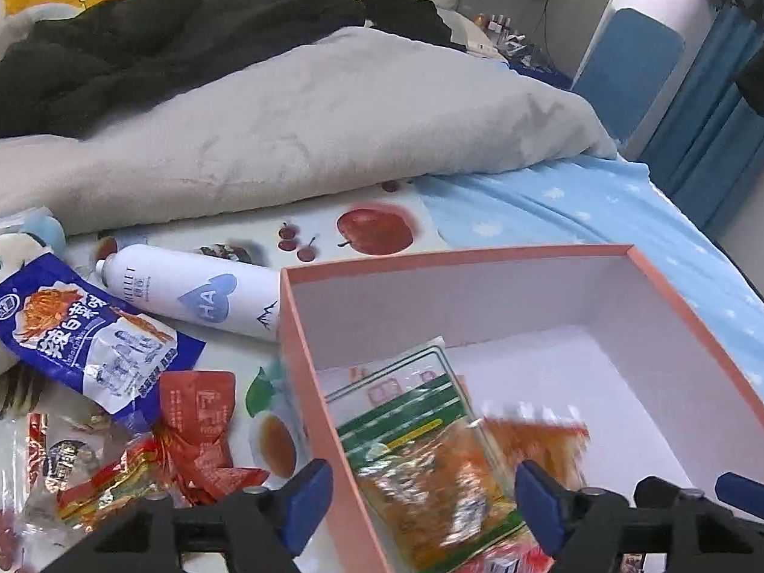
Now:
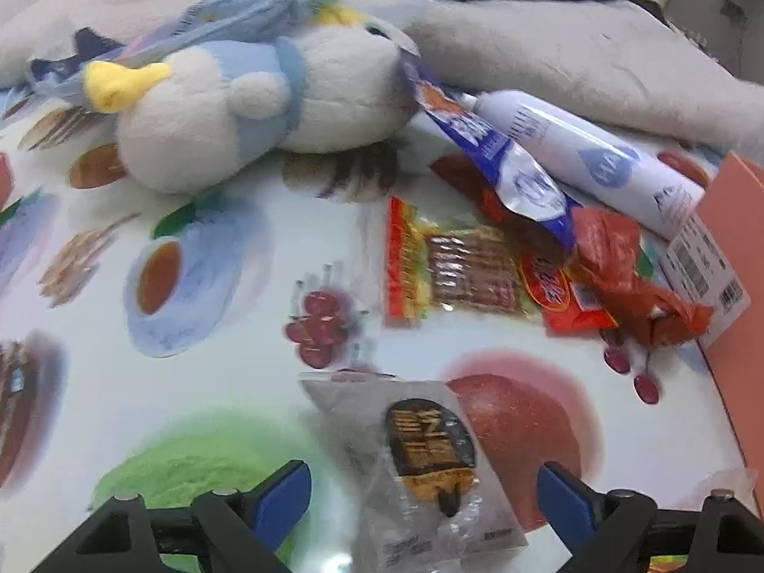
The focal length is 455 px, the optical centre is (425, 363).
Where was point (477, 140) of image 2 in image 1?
[61, 352]
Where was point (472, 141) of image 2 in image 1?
[55, 356]
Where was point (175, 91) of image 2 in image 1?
out of view
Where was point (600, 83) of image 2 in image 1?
[250, 172]
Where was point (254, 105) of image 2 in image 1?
out of view
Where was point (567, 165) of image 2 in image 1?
[177, 312]
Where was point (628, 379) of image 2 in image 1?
hidden
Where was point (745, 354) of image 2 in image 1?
hidden
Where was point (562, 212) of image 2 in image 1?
[136, 394]
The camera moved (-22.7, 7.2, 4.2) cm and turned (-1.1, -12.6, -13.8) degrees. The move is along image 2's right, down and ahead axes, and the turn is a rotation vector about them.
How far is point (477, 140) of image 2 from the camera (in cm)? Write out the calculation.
Same point in image 1: (61, 352)
Lens distortion: too large to triangulate
Depth ≈ 26.1 cm
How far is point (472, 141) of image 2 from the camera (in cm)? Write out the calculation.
Same point in image 1: (55, 356)
Lens distortion: too large to triangulate
Depth ≈ 25.9 cm
